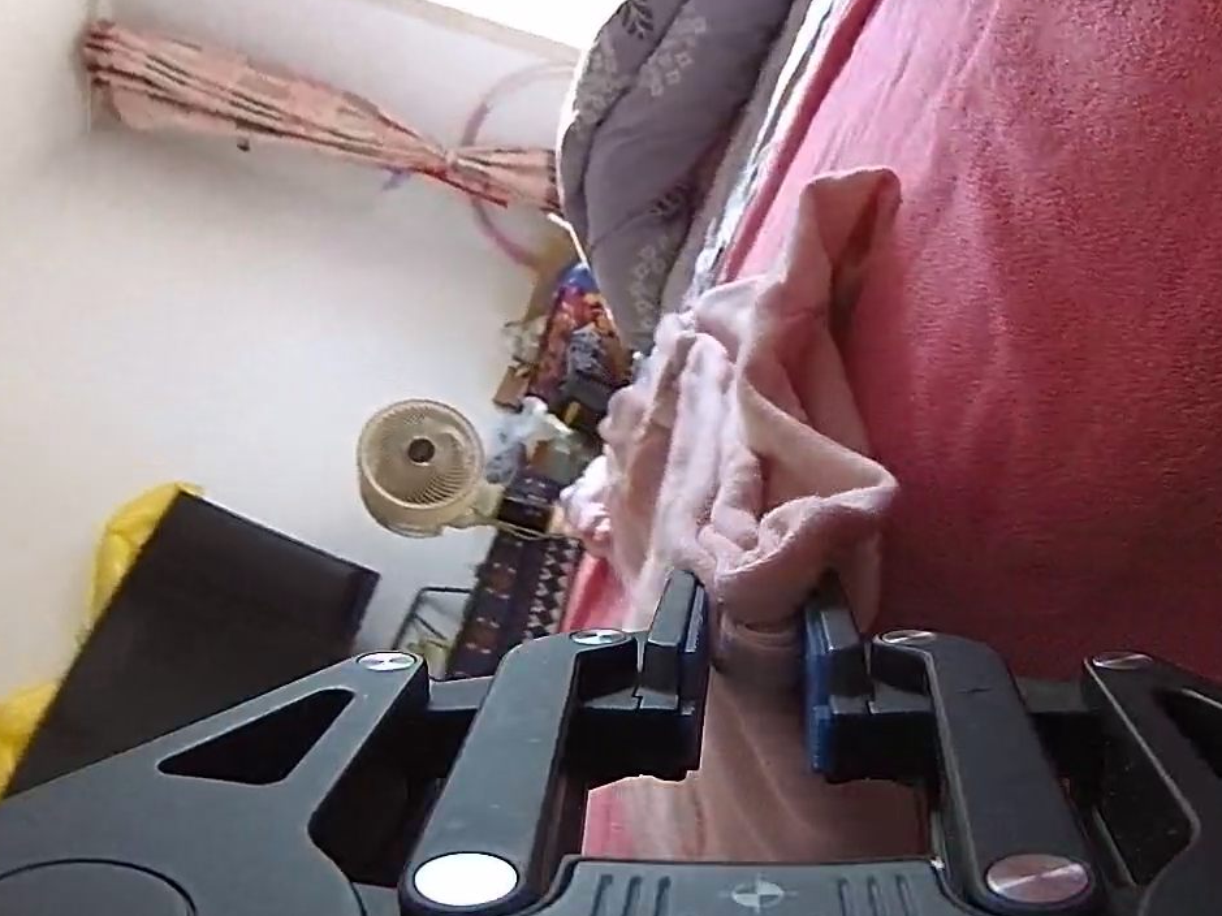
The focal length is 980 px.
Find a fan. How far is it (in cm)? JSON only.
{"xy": [419, 466], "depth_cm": 177.7}
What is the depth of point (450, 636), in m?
1.985
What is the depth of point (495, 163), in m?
2.775
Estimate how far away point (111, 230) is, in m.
2.452
